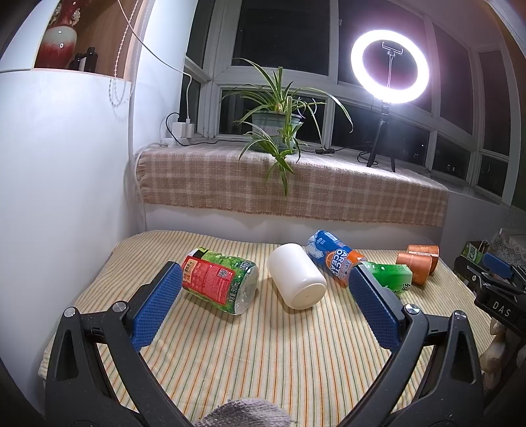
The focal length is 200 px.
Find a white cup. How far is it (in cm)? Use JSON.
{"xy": [302, 285], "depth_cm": 26.7}
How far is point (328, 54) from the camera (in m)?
0.932
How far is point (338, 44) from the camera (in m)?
0.883
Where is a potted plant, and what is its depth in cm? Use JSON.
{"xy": [280, 110], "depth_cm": 50.8}
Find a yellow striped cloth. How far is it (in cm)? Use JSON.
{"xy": [313, 362], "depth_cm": 20.1}
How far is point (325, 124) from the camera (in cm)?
110.1
